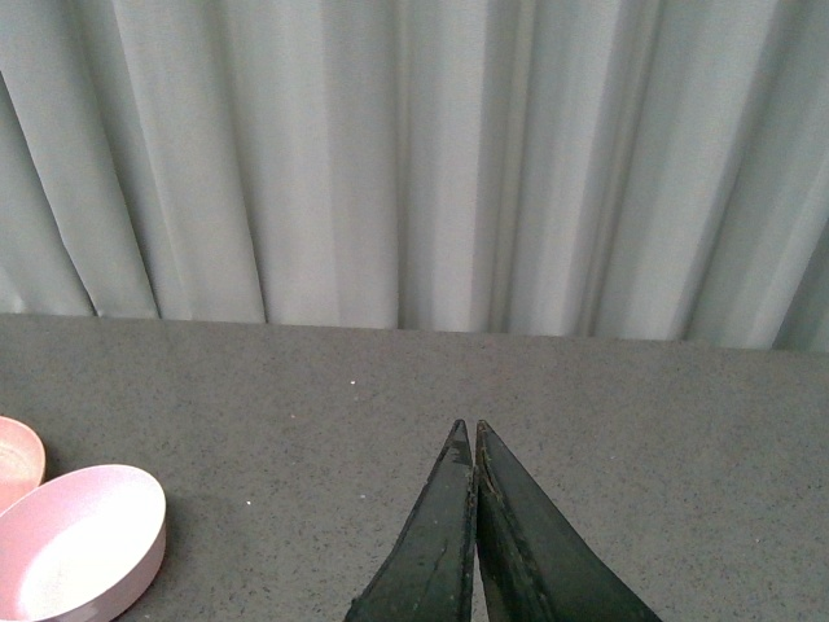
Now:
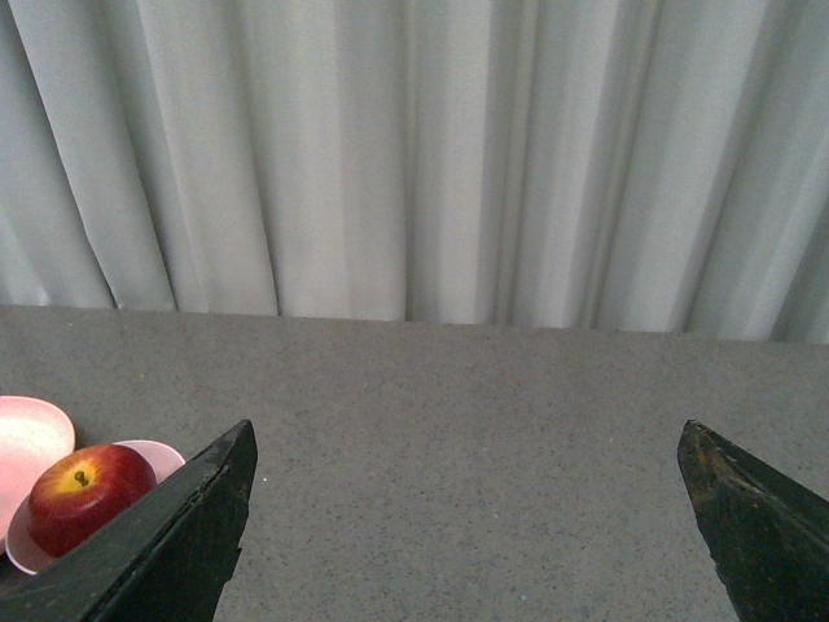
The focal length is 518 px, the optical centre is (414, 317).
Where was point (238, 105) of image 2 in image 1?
[221, 104]
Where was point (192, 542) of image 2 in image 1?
on the gripper
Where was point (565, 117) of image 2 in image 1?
[564, 118]
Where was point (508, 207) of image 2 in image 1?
[504, 212]
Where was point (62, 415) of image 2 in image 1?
[32, 434]
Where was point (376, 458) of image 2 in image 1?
[366, 478]
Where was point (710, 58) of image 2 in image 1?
[716, 57]
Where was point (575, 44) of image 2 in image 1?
[575, 42]
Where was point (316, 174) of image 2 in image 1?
[304, 177]
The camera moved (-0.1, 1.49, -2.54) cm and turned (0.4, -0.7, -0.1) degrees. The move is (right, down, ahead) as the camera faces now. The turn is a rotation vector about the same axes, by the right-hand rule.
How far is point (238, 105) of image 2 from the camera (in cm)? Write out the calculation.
In image 1: (221, 104)
Lens distortion: small
Without the rotation = (221, 104) rotated by (-0.4, 0.7, 0.1) degrees = (229, 109)
Disparity in x = 229 - 238 = -9 px, too small to triangulate
Depth by eye ≈ 56.1 cm
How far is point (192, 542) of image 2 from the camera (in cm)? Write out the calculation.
In image 1: it moves with the camera, so can't triangulate
Depth by eye ≈ 7.6 cm
